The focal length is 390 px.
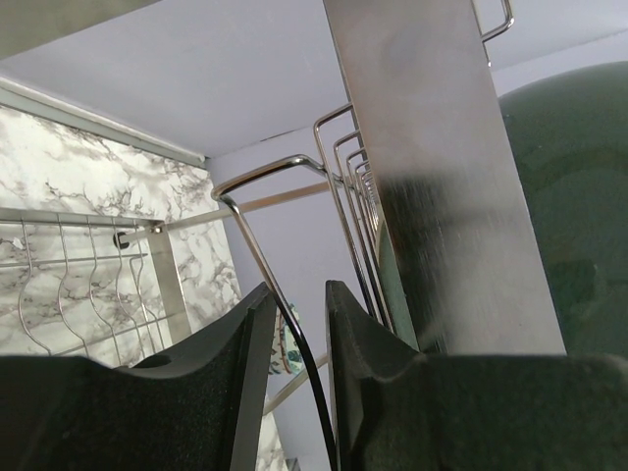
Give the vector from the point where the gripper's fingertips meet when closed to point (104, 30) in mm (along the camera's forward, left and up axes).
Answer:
(238, 210, 232)

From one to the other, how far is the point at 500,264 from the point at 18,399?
0.322ft

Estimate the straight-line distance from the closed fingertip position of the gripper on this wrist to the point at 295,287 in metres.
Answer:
0.743

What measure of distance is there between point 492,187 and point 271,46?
1.598ft

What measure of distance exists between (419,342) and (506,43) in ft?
2.499

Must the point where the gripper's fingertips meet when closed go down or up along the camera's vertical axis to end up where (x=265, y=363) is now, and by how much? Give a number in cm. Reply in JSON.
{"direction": "down", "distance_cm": 2.0}

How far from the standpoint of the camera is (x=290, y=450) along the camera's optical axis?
2.964 feet

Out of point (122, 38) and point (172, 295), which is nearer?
point (122, 38)

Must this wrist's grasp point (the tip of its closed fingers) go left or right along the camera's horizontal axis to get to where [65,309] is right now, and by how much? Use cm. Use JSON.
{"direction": "left", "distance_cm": 25.9}

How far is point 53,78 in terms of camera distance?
0.436m

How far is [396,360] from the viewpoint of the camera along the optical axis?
74mm

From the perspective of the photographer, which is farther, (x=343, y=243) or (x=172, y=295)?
(x=343, y=243)

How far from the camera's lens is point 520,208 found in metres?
0.098

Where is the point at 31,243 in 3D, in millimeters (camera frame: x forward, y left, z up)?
(381, 287, -3)

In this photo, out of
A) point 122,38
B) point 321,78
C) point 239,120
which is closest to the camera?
point 122,38

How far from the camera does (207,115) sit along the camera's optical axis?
0.668 meters

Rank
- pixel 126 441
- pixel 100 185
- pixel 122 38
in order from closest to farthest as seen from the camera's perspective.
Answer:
pixel 126 441 < pixel 122 38 < pixel 100 185

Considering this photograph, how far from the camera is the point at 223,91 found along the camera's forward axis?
598 millimetres

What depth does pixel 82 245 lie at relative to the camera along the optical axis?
44.7 centimetres

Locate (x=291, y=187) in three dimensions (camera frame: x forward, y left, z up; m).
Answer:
(0.891, 0.059, 0.122)

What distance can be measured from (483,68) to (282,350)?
1.870 ft

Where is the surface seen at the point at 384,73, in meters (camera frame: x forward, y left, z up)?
(0.103, -0.018, 0.045)

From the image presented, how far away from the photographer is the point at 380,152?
0.102 m

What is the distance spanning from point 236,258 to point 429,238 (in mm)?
820

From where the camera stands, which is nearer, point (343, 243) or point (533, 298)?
point (533, 298)

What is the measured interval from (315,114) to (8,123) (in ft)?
1.800

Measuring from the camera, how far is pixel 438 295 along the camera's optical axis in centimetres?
9.9
